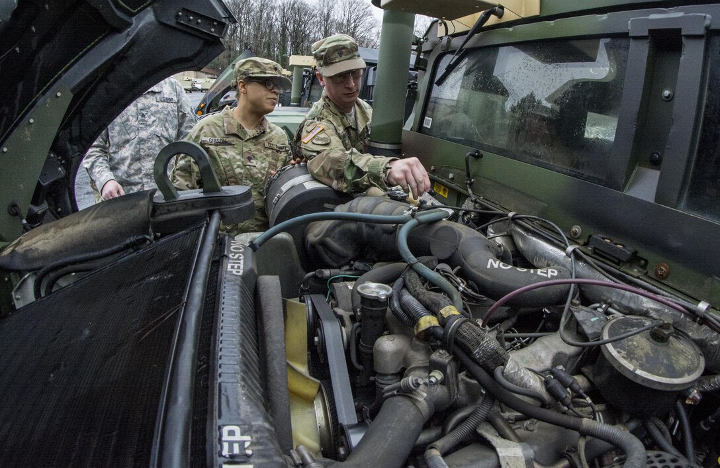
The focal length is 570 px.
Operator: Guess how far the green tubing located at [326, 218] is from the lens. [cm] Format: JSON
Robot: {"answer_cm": 153.1}
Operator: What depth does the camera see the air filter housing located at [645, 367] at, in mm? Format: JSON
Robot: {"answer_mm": 1126}
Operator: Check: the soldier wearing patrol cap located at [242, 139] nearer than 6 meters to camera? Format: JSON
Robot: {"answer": true}
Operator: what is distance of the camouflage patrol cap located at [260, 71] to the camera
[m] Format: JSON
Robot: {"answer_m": 2.259}
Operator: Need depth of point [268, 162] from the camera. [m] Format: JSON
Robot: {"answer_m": 2.416}
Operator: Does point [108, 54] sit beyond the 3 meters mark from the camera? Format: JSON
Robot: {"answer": false}
